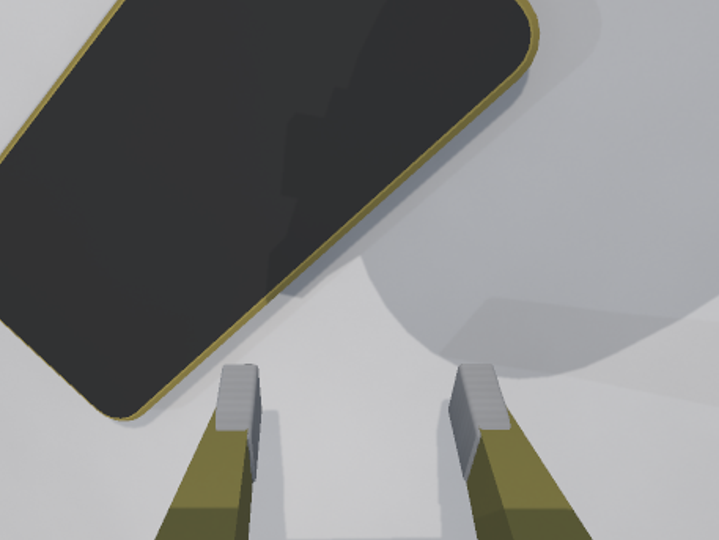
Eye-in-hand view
Query: Distance of the phone at <232, 133> from the lens, in inches? Round it. Digits only.
Result: 5
Query: Distance of the surface at <173, 480> from the lens, in inches? Round it. Digits only.
Result: 7
Query: Distance of the surface at <524, 429> from the lens, in inches? Round it. Digits only.
Result: 6
Query: Distance of the surface at <699, 243> from the lens, in inches? Round it. Digits only.
Result: 5
Query: Distance of the surface at <549, 159> from the lens, in inches? Round it. Digits only.
Result: 5
Query: Distance of the surface at <172, 103> from the lens, in inches? Round it. Digits only.
Result: 5
Query: How far away from the viewer does the surface at <408, 8> sit, in inches? Round it. Digits only.
Result: 5
Query: Range to the surface at <435, 92>, in inches? Round it. Digits only.
Result: 5
